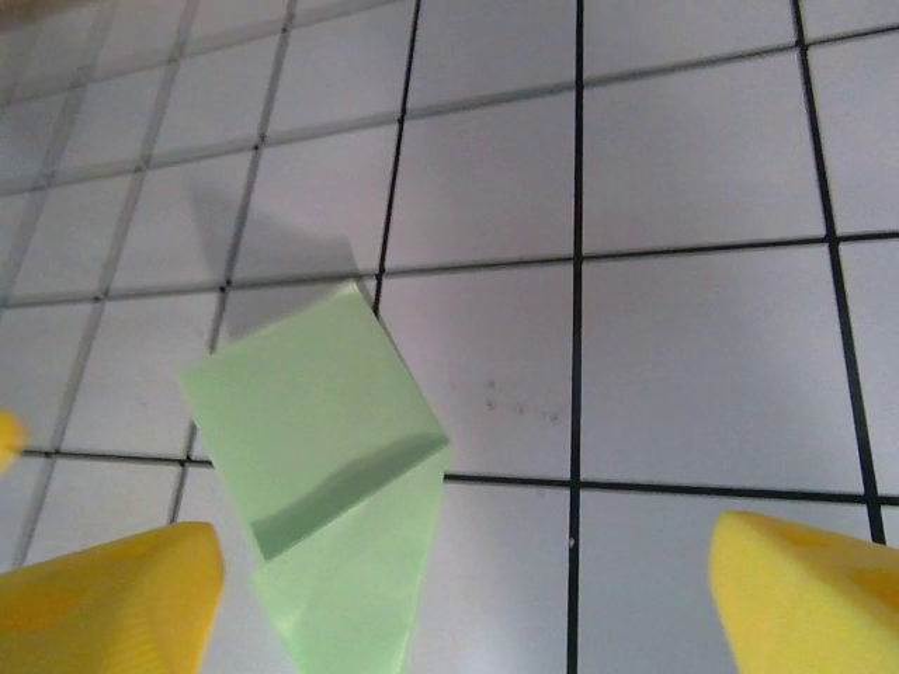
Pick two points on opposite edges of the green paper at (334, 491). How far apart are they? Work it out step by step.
Physical size ≈ 10.0 cm
Opposite edges: (244, 525), (447, 451)
Apparent size = √((447 - 244)² + (525 - 451)²) = 216 px
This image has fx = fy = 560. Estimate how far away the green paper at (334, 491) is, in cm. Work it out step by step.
Distance = focal length · physical size / apparent size = 560 · 10.0 / 216 = 25.9 cm
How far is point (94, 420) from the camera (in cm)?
32.0
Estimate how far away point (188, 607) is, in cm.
8.5
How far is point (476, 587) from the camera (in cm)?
22.0
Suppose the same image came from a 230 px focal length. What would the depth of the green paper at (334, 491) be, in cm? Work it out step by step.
Distance = focal length · physical size / apparent size = 230 · 10.0 / 216 = 10.6 cm
